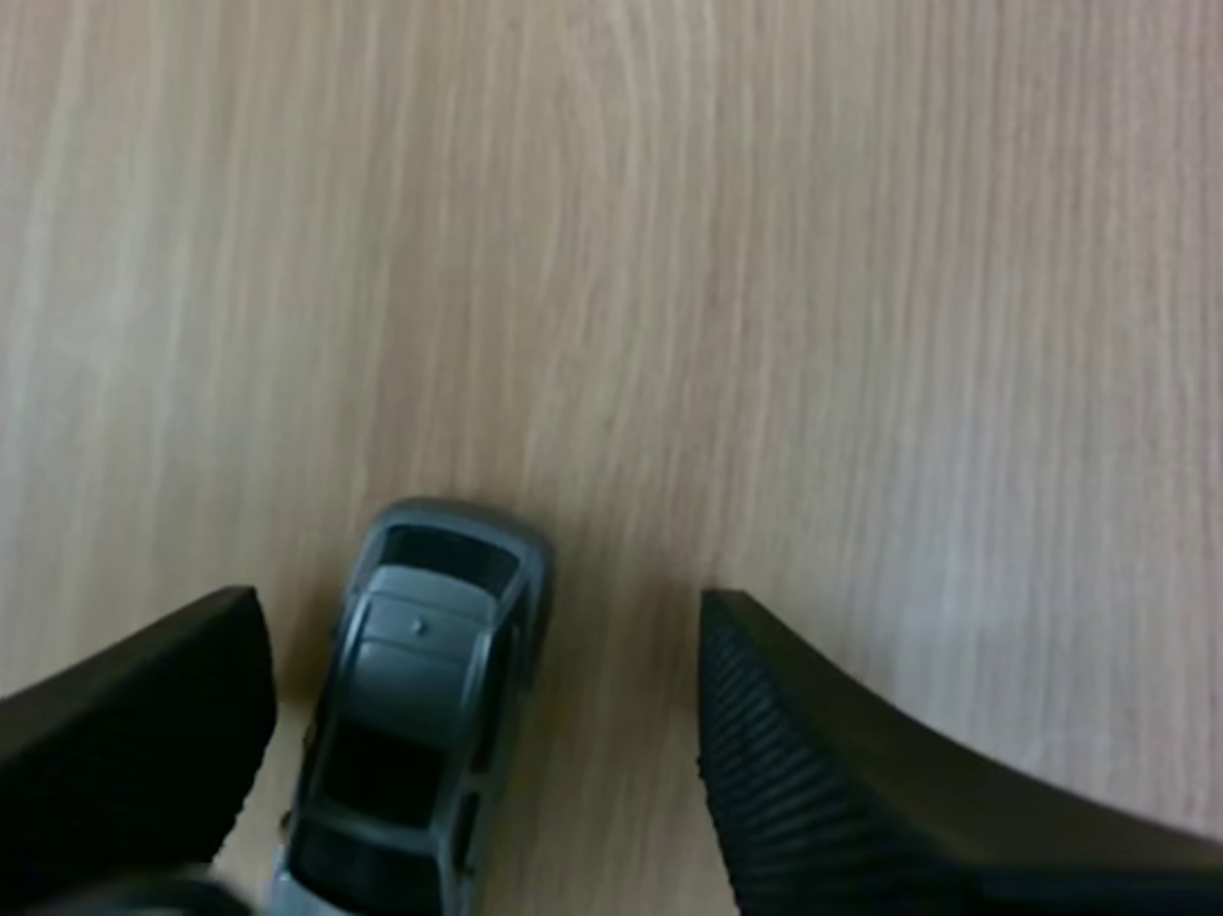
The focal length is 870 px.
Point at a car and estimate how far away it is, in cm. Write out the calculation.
Position in the image: (411, 736)
Edge pixels: (320, 696), (509, 746)
Span in the image = √((509 − 320)² + (746 − 696)²) = 196 px
Physical span ≈ 2.4 cm
Distance from the camera = focal length × physical span ÷ span in the image = 870 × 2.4 ÷ 196 = 10.7 cm
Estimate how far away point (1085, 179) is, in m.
0.123
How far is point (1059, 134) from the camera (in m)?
0.124
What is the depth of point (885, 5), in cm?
12.6
